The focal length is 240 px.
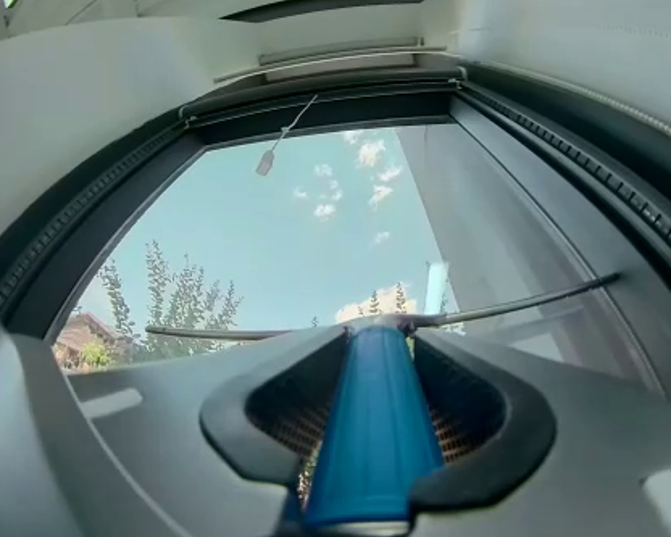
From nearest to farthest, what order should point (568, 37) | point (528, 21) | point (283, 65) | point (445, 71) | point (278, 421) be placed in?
point (278, 421)
point (568, 37)
point (528, 21)
point (445, 71)
point (283, 65)

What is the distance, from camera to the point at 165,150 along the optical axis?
0.450 m

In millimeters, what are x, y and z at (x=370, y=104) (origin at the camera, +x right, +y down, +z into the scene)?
(65, -349, 439)

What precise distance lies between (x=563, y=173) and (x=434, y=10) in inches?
34.29

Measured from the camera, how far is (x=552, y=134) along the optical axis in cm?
17.1

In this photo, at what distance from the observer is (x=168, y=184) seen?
0.478 meters

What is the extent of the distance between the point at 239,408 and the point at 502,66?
1.823ft

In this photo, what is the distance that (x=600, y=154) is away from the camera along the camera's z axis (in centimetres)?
12.8

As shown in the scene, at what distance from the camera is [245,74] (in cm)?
59.5

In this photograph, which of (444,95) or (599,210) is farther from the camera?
(444,95)

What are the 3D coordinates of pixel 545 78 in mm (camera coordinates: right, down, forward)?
(287, -252, 189)

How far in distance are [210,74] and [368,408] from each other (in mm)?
914

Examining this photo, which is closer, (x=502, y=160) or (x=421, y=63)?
(x=502, y=160)

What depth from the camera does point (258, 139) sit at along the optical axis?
21.17 inches

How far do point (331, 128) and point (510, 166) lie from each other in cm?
40.8

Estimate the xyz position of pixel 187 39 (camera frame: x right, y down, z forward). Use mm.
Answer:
(-454, -594, 457)

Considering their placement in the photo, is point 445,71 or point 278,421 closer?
point 278,421

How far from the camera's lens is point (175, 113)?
1.613 ft

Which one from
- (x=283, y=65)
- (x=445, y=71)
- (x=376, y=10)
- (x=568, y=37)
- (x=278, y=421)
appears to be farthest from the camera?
(x=376, y=10)

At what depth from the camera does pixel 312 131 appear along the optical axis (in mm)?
521

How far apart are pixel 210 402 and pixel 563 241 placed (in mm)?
305

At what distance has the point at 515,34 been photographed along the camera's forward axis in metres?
0.217

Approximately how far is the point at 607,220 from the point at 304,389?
0.815ft
